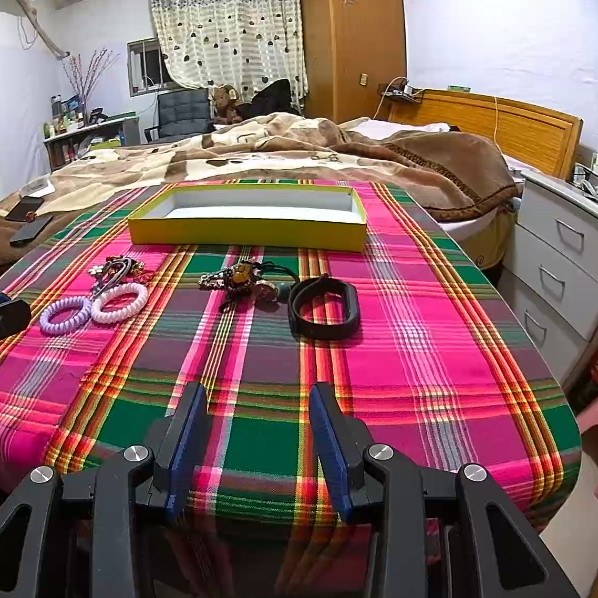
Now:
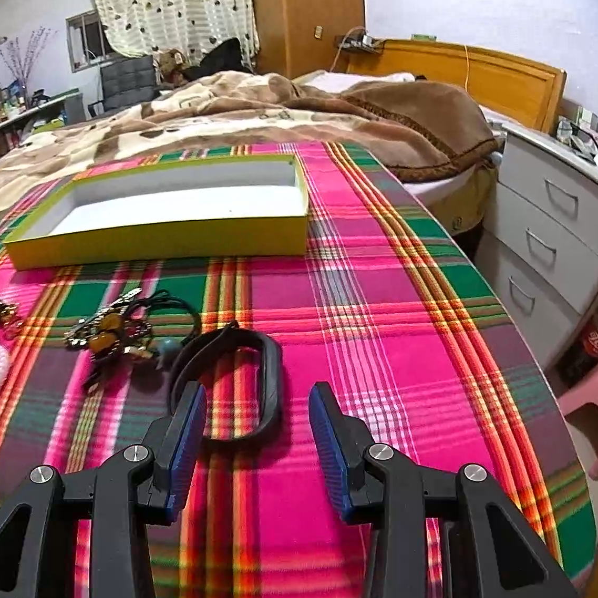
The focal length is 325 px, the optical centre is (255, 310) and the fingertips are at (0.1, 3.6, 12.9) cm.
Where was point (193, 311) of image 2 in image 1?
[292, 274]
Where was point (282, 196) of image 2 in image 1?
[343, 214]
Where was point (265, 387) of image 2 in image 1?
[348, 305]
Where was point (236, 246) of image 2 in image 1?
[316, 241]
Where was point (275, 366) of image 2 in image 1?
[353, 297]
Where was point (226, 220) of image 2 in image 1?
[311, 221]
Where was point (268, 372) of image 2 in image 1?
[350, 299]
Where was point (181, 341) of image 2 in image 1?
[290, 284]
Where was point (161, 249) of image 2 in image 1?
[263, 238]
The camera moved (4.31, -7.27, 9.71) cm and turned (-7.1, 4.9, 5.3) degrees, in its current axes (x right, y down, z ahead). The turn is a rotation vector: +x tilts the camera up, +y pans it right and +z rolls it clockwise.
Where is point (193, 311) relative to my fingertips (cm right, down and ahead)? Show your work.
Same point in image 1: (292, 274)
Lens distortion: small
Without the rotation = (292, 274) rotated by (7.1, -4.9, -5.3) degrees = (259, 231)
Shift in y = 231 − 311 = -80 px
Pixels from centre = 231 − 310 = -79 px
Depth = (focal length × move down − pixels from centre × move ahead) ÷ shift = (325 × (-7.27) − (-79) × 9.71) ÷ (-80) = (-2362.75 − (-767.09)) ÷ (-80) = -1595.66 ÷ (-80) = 19.9 cm
Right of the camera = (x − centre x) × depth ÷ focal length = (193 − 255) × 19.9 ÷ 325 = -3.8 cm
Down from the camera = (y − centre y) × depth ÷ focal length = (311 − 310) × 19.9 ÷ 325 = 0.1 cm
Offset = (right, down, depth) − fingertips = (-3.8, 0.1, 19.9) − (0.1, 3.6, 12.9) = (-3.9, -3.5, 7.0) cm
Would closing now pinch that exact spot? no
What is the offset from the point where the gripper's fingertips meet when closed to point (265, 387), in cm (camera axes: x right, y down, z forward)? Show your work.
Same point in image 1: (348, 305)
Lens distortion: small
Without the rotation = (348, 305) rotated by (7.1, -4.9, -5.3) degrees = (317, 258)
Shift in y = 258 − 387 = -129 px
Pixels from centre = 258 − 310 = -52 px
Depth = (focal length × move down − pixels from centre × move ahead) ÷ shift = (325 × (-7.27) − (-52) × 9.71) ÷ (-129) = (-2362.75 − (-504.92)) ÷ (-129) = -1857.83 ÷ (-129) = 14.4 cm
Right of the camera = (x − centre x) × depth ÷ focal length = (265 − 255) × 14.4 ÷ 325 = 0.4 cm
Down from the camera = (y − centre y) × depth ÷ focal length = (387 − 310) × 14.4 ÷ 325 = 3.4 cm
Offset = (right, down, depth) − fingertips = (0.4, 3.4, 14.4) − (0.1, 3.6, 12.9) = (0.3, -0.2, 1.5) cm
Would closing now pinch that exact spot? maybe
